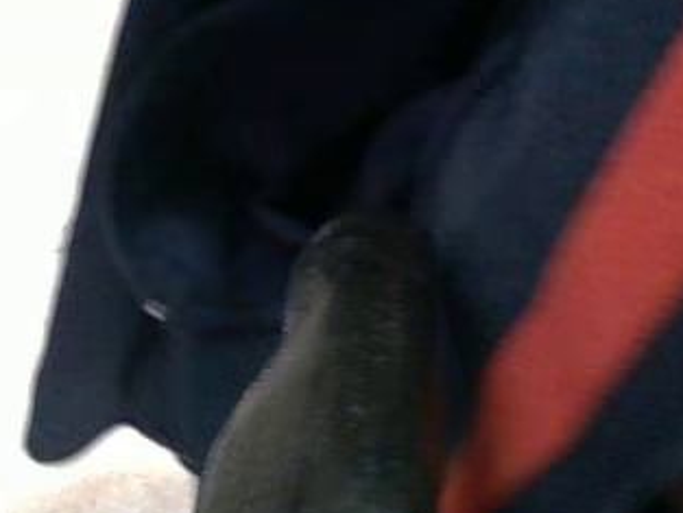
Q: What's the depth to the surface at (581, 376) (centimetres)? A rough figure will do.
A: 7
Q: Now find how far the surface at (581, 376) is from the surface at (636, 97). I need it in centimetres. A rough figure will do.
A: 2
Q: Along the viewing direction, how far away is the surface at (5, 466) (centimetres)? A rough figure will do.
A: 71
Q: closer to camera: the surface at (38, 476) or the surface at (476, 252)?
A: surface at (476, 252)
Q: What's the z-distance of the surface at (636, 97) from the camera (centimetres)? A rough figure will do.
A: 6
Q: Say the depth of the surface at (537, 370). I need it in centimetres. A rough figure will do.
A: 7
Q: Checking: how far is the surface at (649, 81) from my camera right now (centimetres)? A rough figure will do.
A: 6
